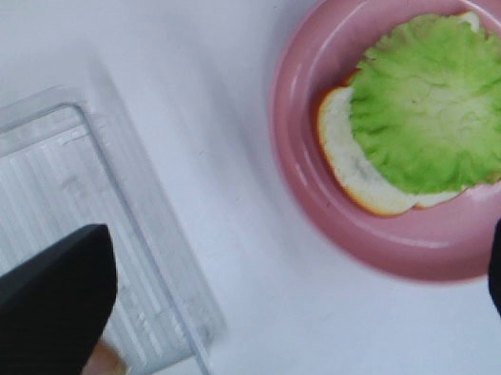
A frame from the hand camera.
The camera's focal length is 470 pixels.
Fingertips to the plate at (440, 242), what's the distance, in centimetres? 22.2 centimetres.
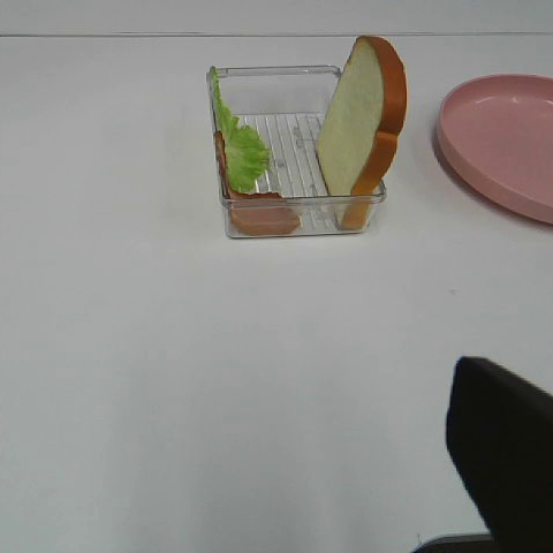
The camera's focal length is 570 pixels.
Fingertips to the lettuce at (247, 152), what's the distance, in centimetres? 42.5 centimetres.
